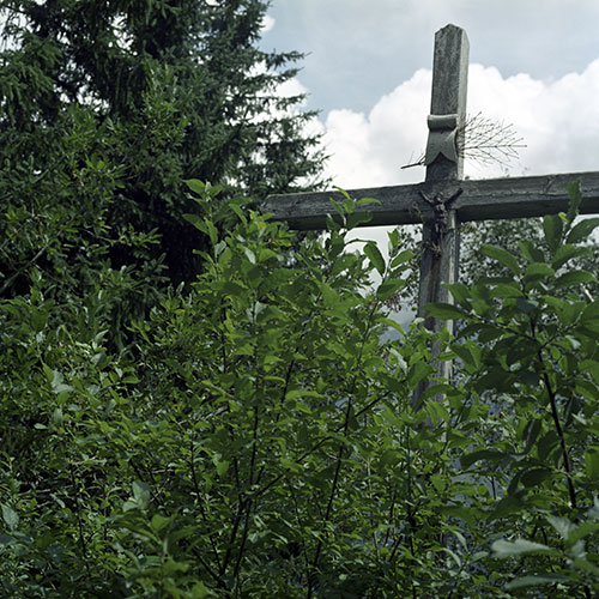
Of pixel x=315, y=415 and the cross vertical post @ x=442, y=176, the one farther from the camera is the cross vertical post @ x=442, y=176.
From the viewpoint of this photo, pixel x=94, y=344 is 3.42 m away.
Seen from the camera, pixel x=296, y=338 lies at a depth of 2.99 m.
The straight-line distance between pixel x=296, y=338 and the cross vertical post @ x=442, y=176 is 1.99 m.
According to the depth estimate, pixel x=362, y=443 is 3.01 m from the camera.
